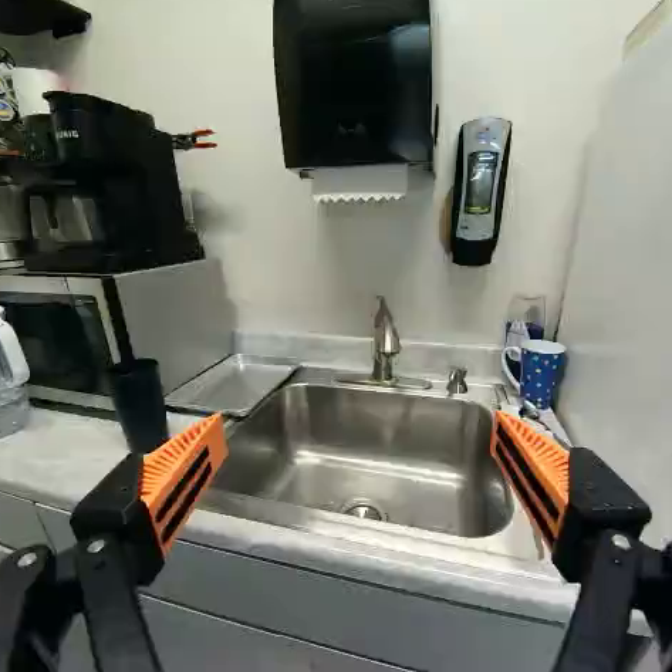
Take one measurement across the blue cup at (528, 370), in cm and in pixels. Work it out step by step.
Physical span ≈ 14.4 cm
Edge pixels: (502, 364), (559, 378)
Apparent span = √((559 − 502)² + (378 − 364)²) = 59 px
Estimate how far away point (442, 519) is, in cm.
71.3
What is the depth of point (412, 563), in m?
0.433
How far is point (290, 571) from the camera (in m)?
0.472
